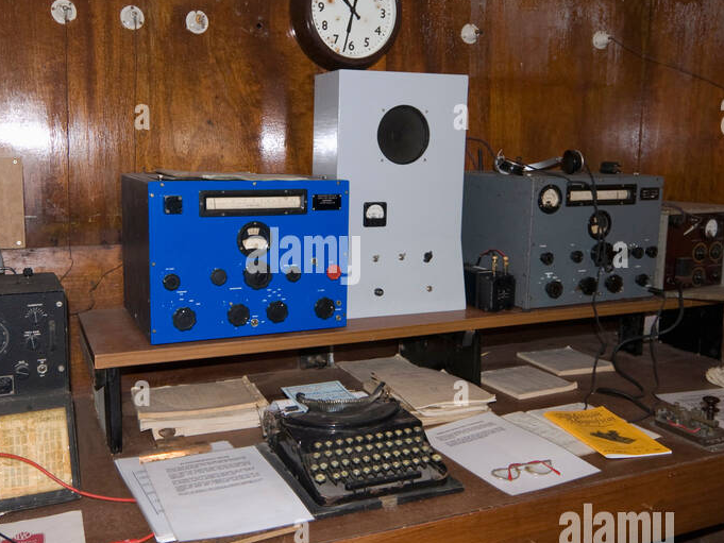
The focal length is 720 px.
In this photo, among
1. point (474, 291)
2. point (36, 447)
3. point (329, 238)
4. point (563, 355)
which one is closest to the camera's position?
point (36, 447)

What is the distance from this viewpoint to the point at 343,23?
2111mm

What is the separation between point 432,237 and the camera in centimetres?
199

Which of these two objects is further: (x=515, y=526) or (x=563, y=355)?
(x=563, y=355)

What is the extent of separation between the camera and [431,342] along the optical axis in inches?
88.6

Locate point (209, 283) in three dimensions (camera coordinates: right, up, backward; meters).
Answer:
(-0.35, -0.03, -1.61)

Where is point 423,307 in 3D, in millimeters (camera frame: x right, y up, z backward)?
(165, -102, -1997)

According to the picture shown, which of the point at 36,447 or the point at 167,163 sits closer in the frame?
the point at 36,447

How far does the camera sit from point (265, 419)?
1.71 metres

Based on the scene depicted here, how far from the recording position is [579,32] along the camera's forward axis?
2.61 m

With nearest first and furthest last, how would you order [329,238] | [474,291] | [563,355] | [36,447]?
[36,447] < [329,238] < [474,291] < [563,355]

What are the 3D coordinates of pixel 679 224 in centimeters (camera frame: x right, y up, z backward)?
(96, 14, -229)

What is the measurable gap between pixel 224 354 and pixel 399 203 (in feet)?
2.06

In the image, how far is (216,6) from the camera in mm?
2036

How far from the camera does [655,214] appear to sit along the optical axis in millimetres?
2223

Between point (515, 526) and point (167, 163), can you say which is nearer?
point (515, 526)

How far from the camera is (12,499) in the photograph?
1344 millimetres

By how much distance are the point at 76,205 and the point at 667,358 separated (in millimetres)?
1991

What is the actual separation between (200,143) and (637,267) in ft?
4.39

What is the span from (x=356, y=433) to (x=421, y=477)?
168 millimetres

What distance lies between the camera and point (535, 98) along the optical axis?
2.55 meters

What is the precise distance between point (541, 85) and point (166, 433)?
1.71 metres

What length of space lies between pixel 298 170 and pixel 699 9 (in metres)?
1.50
